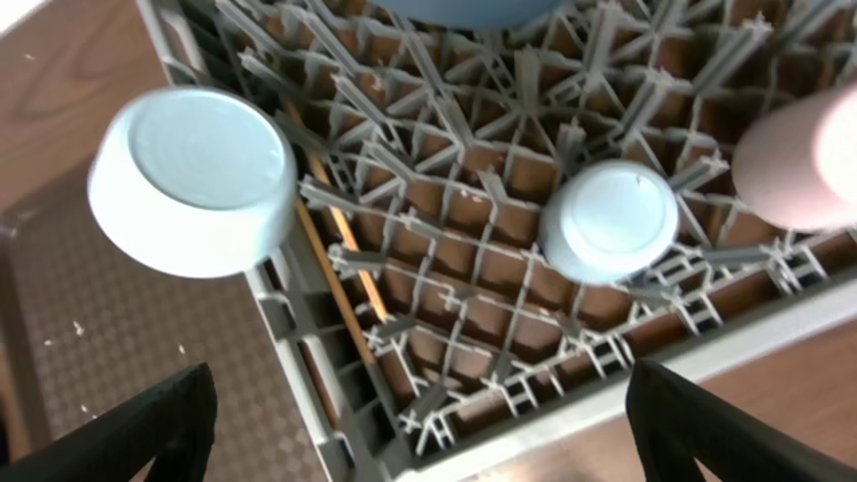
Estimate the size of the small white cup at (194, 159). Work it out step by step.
Physical size: about 11.1 cm
Endpoints: (182, 275), (202, 88)
Apparent size = sqrt((202 - 182)^2 + (275 - 88)^2) = 188 px
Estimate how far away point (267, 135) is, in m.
0.267
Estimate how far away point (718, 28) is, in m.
0.286
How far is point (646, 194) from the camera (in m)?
0.215
